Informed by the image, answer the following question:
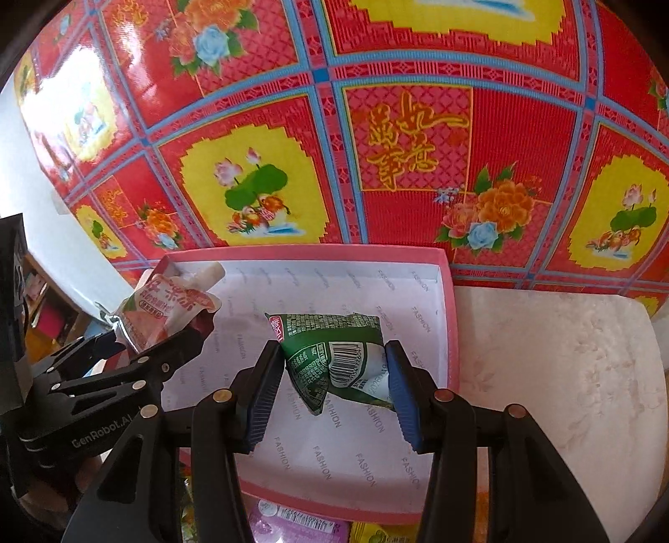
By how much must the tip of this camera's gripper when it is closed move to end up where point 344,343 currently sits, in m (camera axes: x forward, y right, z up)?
(-0.025, 0.003, 0.010)

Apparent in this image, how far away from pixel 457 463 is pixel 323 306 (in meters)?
0.156

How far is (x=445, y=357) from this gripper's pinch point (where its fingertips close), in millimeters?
67

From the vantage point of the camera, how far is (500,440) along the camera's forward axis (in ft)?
0.181

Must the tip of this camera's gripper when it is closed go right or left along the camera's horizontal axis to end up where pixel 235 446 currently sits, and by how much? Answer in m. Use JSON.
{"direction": "left", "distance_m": 0.030}

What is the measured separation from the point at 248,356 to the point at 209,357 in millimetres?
38

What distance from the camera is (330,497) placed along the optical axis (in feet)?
0.357

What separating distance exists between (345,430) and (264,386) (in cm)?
8.1

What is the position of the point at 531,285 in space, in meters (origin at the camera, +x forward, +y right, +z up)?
(0.173, 0.168, -0.005)

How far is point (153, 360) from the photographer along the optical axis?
104mm

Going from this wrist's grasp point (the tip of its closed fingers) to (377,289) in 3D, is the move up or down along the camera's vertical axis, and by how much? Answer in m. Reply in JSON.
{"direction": "up", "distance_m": 0.029}

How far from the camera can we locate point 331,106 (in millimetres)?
111

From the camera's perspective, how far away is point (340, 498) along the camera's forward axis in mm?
107

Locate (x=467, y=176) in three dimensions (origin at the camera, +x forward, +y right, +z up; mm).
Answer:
(124, 75, 59)

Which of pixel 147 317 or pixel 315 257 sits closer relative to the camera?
pixel 147 317

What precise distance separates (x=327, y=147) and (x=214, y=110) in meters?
0.076

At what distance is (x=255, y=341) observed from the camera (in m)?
0.186

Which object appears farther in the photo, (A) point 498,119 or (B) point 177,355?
(B) point 177,355

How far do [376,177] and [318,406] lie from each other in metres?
0.126

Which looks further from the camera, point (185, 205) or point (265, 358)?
point (185, 205)

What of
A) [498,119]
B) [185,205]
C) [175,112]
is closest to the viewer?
[498,119]

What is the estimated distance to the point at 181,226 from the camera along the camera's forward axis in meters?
0.209

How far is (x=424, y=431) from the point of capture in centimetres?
6.2

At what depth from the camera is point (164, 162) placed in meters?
0.152

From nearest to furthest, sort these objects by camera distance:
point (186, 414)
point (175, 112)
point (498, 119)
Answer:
point (186, 414) → point (498, 119) → point (175, 112)

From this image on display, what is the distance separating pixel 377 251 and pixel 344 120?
97 millimetres

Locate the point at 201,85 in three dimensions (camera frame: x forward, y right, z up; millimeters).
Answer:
(103, -79, 115)
